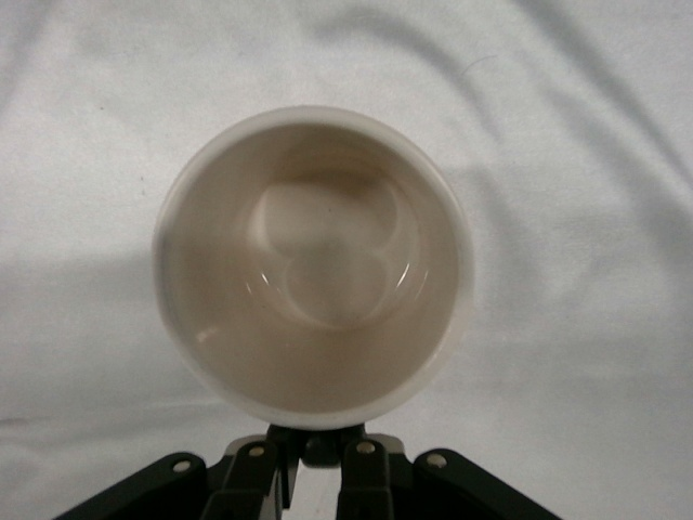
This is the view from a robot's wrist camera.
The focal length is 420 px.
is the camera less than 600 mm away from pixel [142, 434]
Yes
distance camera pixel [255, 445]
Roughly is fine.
Along the camera's viewing axis, pixel [255, 445] is 118 mm out.
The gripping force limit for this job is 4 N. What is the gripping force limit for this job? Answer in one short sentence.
The gripping force limit is 4 N.
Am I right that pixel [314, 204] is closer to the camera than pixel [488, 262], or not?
Yes
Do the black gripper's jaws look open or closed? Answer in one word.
Closed
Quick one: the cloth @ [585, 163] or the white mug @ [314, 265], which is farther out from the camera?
Of the white mug @ [314, 265] and the cloth @ [585, 163], the one sitting further away is the cloth.
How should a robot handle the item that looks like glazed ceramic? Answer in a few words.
Grip gently and avoid dropping it.
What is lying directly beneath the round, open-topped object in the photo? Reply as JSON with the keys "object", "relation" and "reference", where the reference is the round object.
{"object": "white cloth", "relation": "under", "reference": "white cup"}
